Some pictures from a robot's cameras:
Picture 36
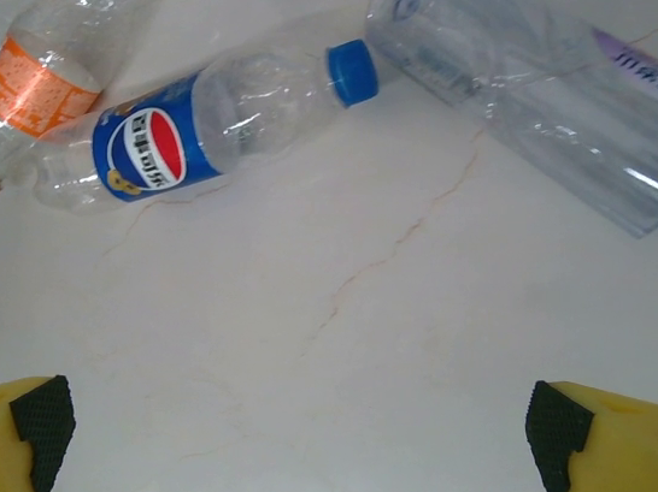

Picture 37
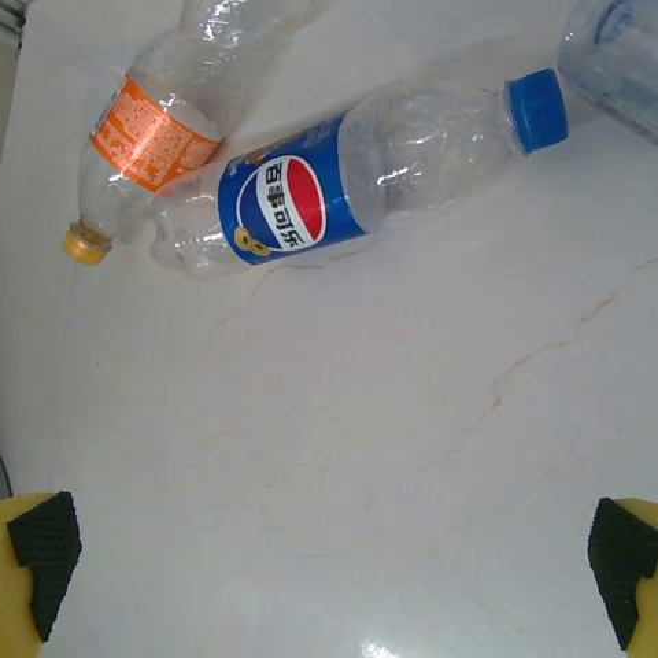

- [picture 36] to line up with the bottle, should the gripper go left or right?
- Left.
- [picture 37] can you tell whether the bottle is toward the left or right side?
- Left.
